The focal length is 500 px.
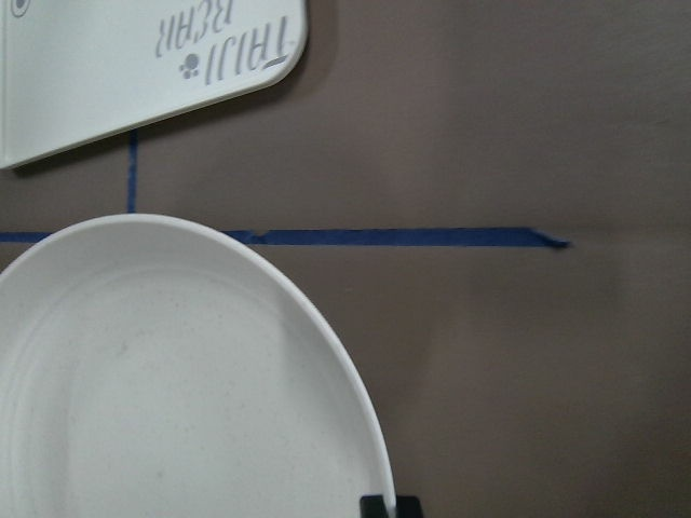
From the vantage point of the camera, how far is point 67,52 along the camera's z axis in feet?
1.43

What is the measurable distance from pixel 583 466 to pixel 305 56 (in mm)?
280

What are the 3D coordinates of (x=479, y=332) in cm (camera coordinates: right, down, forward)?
(6.9, 3.9, 25.9)

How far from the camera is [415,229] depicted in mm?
279

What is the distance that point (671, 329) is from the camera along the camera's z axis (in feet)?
0.72

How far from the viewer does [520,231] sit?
0.824 ft

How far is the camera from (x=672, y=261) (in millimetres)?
220

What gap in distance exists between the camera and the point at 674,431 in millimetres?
217

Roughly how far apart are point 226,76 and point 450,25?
0.512ft

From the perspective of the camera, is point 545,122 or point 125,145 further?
point 125,145

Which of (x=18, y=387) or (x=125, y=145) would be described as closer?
(x=18, y=387)

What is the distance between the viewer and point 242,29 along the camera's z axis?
338mm

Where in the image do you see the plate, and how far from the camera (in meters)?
(162, 387), 0.204 meters

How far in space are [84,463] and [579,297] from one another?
236 millimetres

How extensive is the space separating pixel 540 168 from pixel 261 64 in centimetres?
19.1

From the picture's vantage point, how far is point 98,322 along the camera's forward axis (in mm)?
209

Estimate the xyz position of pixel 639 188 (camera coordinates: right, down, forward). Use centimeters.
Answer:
(13.3, -3.1, 22.7)

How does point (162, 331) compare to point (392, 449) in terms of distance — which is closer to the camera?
point (162, 331)
